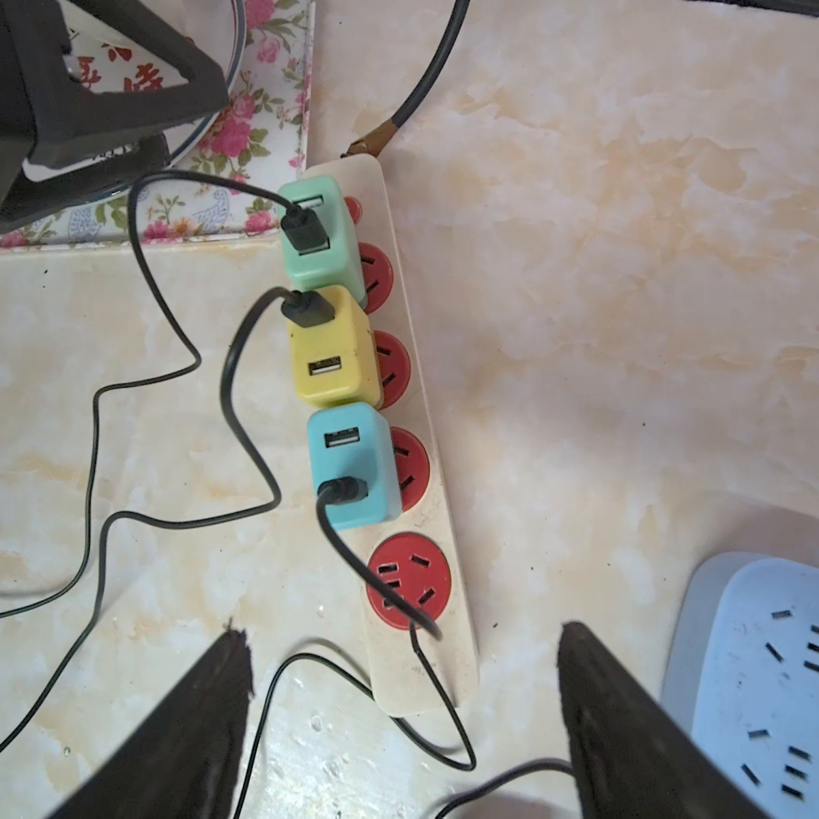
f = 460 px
1. By how much should the gripper move forward to bring its tips level with the yellow charger, in inches? Write numbers in words.
four inches
2. Going 2 inches along the direction the fingers point: short of the plug near column 349, row 441 still? Return a boolean.
true
3. lateral delta fingertips to the yellow charger
(Unit: inches) Write numbers in words.
one inch left
4. is the gripper right of the plug near column 349, row 441
Return a boolean.
true
